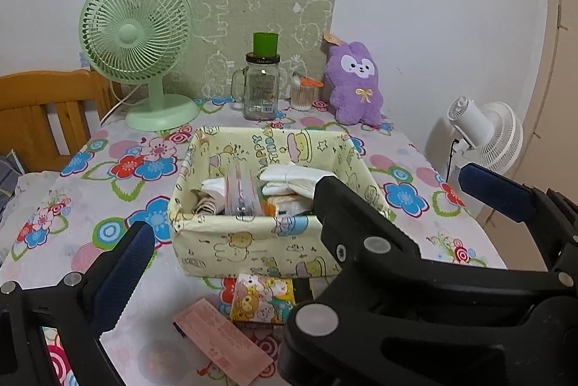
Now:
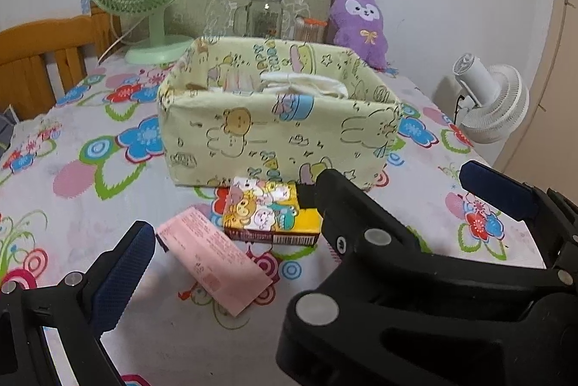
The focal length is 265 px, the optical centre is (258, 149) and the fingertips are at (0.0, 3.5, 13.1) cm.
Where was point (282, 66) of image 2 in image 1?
[280, 154]
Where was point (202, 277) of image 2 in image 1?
[216, 359]
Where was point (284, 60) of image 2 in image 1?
[281, 148]
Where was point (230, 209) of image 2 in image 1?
[236, 305]
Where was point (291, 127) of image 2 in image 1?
[288, 240]
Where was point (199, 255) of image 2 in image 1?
[212, 341]
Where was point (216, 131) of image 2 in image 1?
[222, 245]
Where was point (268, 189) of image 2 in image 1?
[269, 285]
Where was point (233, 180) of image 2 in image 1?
[238, 276]
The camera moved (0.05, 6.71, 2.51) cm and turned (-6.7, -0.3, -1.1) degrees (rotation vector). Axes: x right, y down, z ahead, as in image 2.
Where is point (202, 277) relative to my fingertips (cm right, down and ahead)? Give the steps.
In image 1: (216, 359)
Lens distortion: too large to triangulate
Depth by eye ≈ 16.1 cm
Right of the camera ≈ -3.7 cm
Down from the camera ≈ 8.6 cm
Offset = (right, down, depth) - fingertips = (-3.7, 8.6, 16.1) - (0.0, 3.5, 13.1) = (-3.7, 5.1, 3.0) cm
Is that point where the fingertips would close? no
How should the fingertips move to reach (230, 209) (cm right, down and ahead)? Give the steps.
In image 1: (236, 305)
Lens distortion: too large to triangulate
Depth by eye ≈ 19.4 cm
Right of the camera = (x - centre x) · depth / focal length = (230 - 258) · 19.4 / 265 = -2.0 cm
Down from the camera = (y - centre y) · depth / focal length = (209 - 149) · 19.4 / 265 = 4.4 cm
Offset = (right, down, depth) - fingertips = (-2.0, 4.4, 19.4) - (0.0, 3.5, 13.1) = (-2.0, 0.9, 6.3) cm
Is that point where the fingertips would close? no
